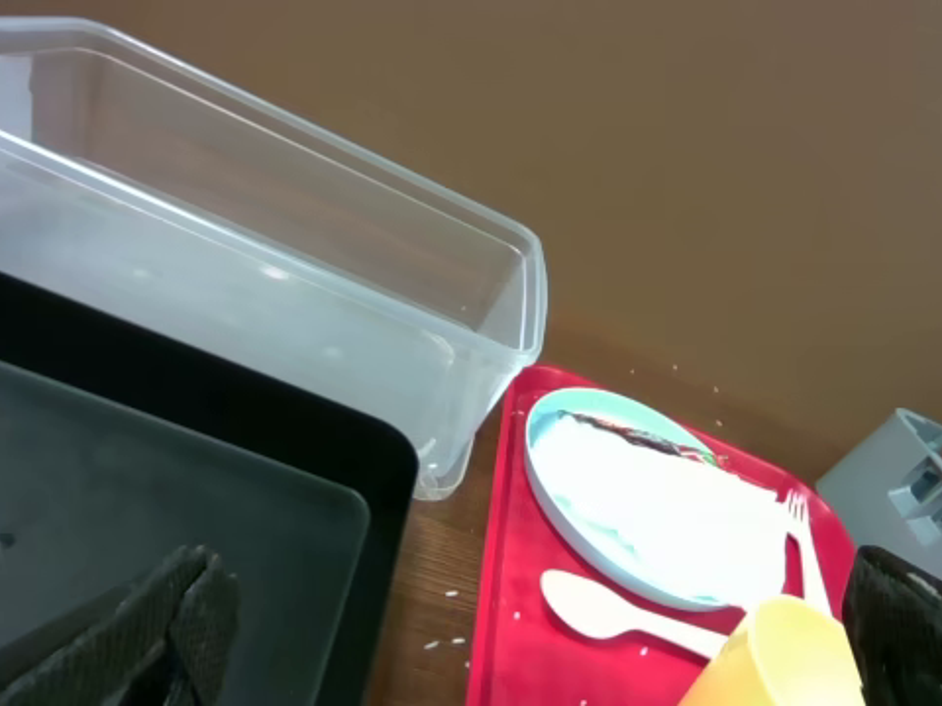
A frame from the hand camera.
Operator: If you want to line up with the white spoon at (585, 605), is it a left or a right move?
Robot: right
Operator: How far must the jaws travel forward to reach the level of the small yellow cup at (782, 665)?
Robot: approximately 3.8 in
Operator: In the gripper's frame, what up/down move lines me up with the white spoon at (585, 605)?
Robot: down by 7.2 in
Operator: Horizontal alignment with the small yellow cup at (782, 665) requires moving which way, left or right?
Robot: right
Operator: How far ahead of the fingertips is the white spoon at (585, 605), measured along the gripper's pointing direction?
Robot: approximately 6.4 in
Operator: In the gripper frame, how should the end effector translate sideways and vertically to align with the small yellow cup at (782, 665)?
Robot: right by 3.7 in and down by 5.6 in
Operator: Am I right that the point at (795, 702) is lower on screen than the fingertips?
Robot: yes
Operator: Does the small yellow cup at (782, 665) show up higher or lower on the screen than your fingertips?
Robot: lower
